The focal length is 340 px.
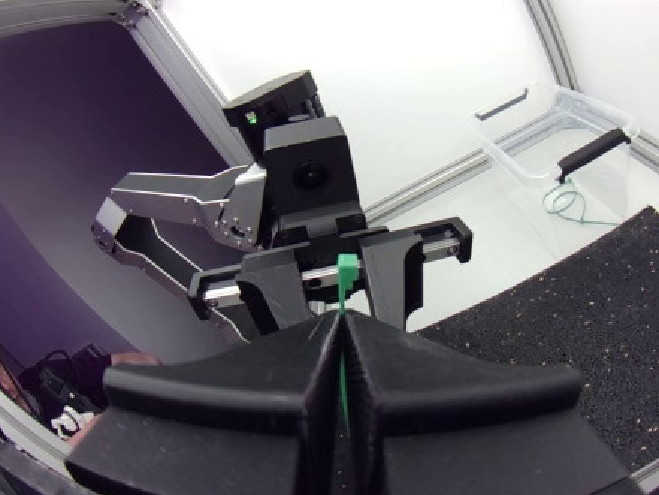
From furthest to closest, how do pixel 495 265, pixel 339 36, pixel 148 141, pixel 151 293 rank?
pixel 148 141 → pixel 151 293 → pixel 339 36 → pixel 495 265

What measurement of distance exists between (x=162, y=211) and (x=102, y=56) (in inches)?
79.93

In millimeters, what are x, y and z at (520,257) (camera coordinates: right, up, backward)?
(300, -20, -475)

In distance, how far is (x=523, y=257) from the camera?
1.544 feet

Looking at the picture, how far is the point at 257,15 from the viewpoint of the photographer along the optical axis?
22.08 inches

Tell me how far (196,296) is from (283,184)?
3.06 inches

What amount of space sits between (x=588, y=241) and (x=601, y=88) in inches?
14.61

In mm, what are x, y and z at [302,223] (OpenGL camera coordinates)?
(-14, 13, -180)

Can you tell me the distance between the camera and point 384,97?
658 mm

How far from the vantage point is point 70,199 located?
46.18 inches

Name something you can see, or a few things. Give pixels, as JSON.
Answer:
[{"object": "transparent plastic bin", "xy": [562, 130]}]

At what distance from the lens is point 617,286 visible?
0.315 m

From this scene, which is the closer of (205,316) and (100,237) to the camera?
(205,316)

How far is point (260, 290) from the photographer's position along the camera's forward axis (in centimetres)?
15.7

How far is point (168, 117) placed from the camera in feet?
6.339

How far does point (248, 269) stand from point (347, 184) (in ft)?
0.225

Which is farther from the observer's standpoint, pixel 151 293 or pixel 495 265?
pixel 151 293

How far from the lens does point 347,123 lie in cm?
69.8
